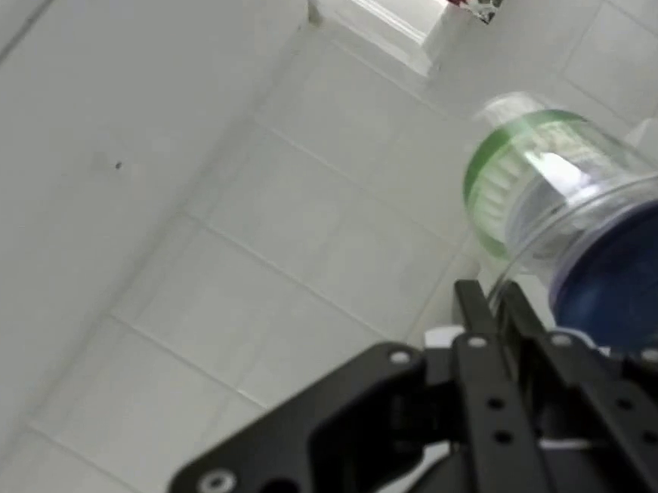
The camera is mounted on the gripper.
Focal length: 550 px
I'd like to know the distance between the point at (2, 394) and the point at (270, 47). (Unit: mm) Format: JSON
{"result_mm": 356}
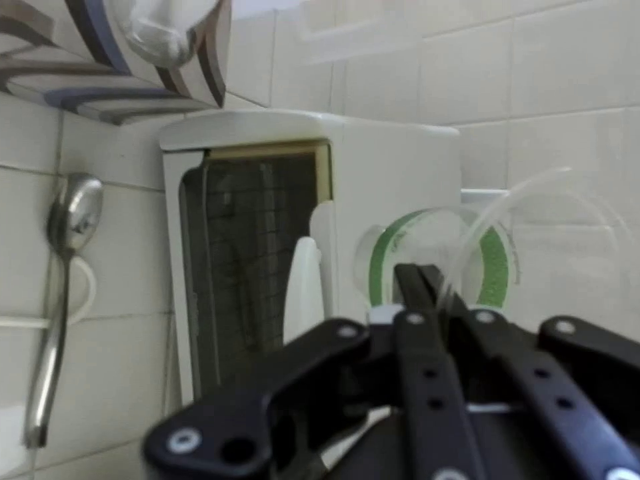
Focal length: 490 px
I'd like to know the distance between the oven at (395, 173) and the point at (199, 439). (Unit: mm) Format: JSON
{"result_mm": 323}
